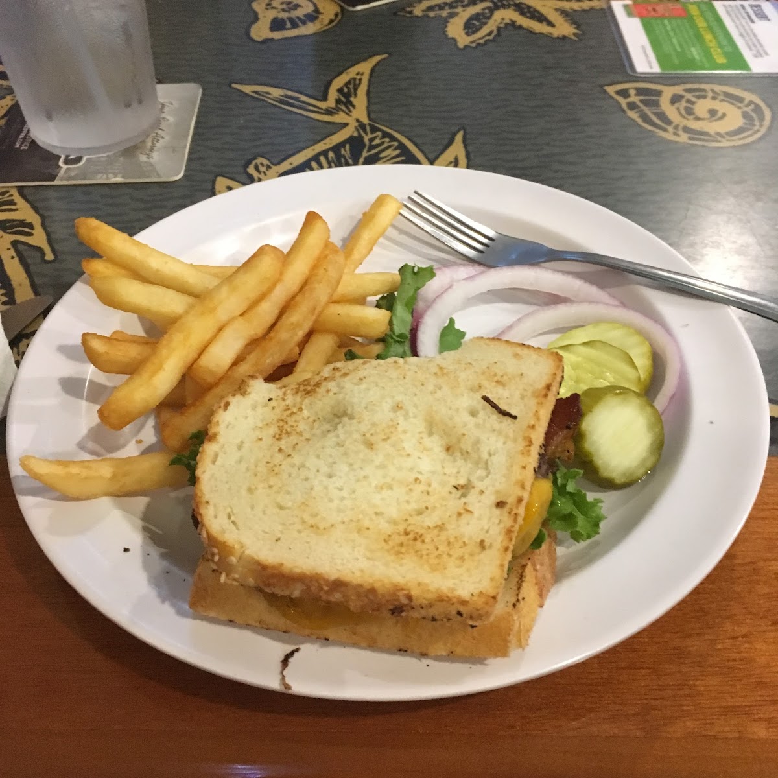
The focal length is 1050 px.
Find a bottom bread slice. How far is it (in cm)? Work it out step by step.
Location: (382, 625)
Edge pixels: (189, 603), (534, 616)
Span in pixels = √((534 - 189)² + (616 - 603)²) = 345 px
True span ≈ 11.9 cm
Depth = focal length × true span / span in pixels = 1050 × 11.9 / 345 = 36.2 cm
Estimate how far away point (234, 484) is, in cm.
38.8
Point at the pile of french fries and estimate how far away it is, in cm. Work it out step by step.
Location: (216, 334)
Edge pixels: (20, 462), (400, 207)
Span in pixels = √((400 - 20)² + (462 - 207)²) = 458 px
True span ≈ 18.3 cm
Depth = focal length × true span / span in pixels = 1050 × 18.3 / 458 = 42.0 cm
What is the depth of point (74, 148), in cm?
57.7
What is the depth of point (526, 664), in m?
0.347
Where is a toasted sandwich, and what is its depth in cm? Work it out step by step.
Location: (384, 500)
Edge pixels: (203, 541), (536, 466)
Span in pixels = √((536 - 203)² + (541 - 466)²) = 341 px
True span ≈ 12.3 cm
Depth = focal length × true span / span in pixels = 1050 × 12.3 / 341 = 37.9 cm
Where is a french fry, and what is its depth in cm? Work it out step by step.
Location: (264, 347)
Edge pixels: (170, 446), (342, 253)
Span in pixels = √((342 - 170)² + (446 - 253)²) = 259 px
True span ≈ 10.4 cm
Depth = focal length × true span / span in pixels = 1050 × 10.4 / 259 = 42.2 cm
